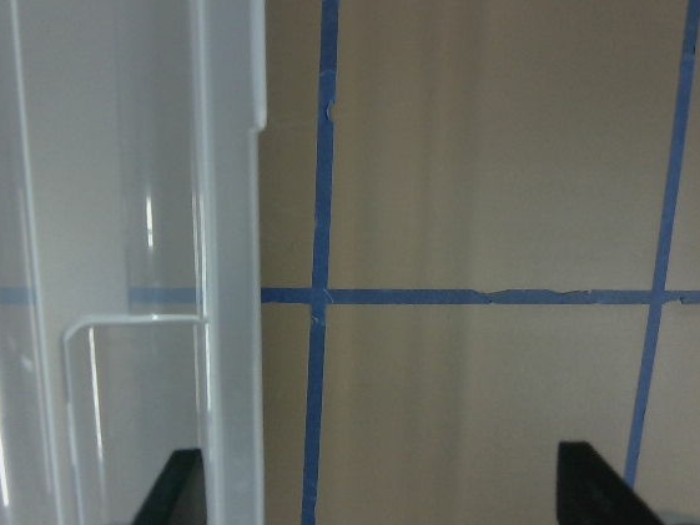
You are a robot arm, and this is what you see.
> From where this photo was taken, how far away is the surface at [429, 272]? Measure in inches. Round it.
About 15 in.
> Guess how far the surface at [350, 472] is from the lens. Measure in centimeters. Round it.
Close to 40 cm.
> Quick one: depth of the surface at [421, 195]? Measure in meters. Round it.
The camera is 0.36 m from the surface at [421, 195].
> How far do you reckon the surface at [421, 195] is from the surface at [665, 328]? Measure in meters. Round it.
Roughly 0.21 m in a straight line.
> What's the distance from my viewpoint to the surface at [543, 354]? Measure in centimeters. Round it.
Close to 40 cm.
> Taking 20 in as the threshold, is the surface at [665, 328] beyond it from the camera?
no
